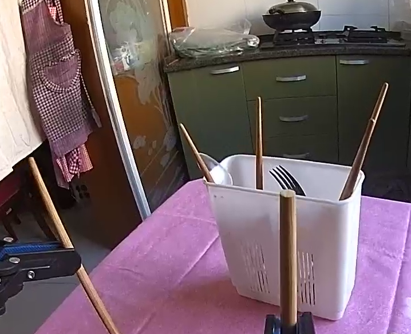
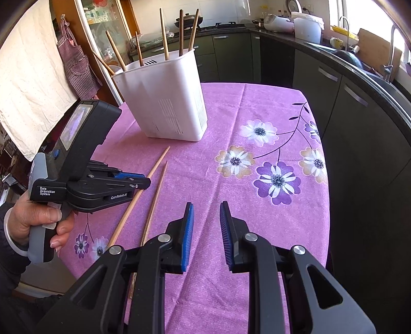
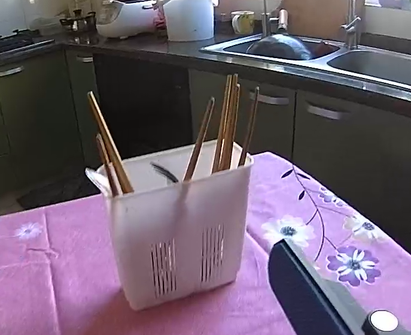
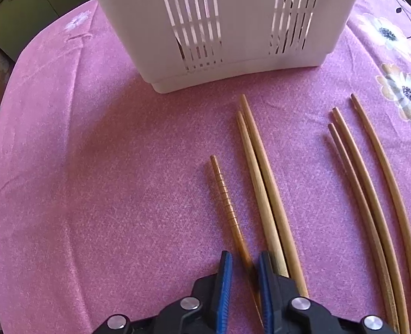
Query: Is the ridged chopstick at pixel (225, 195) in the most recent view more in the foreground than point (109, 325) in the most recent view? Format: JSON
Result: {"value": false}
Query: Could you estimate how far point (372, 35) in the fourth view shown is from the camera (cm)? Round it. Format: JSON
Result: {"value_cm": 16}
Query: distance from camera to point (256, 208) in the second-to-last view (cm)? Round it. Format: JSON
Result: {"value_cm": 55}
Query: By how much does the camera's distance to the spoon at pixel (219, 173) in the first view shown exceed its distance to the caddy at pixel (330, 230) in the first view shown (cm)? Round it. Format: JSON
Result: {"value_cm": 8}
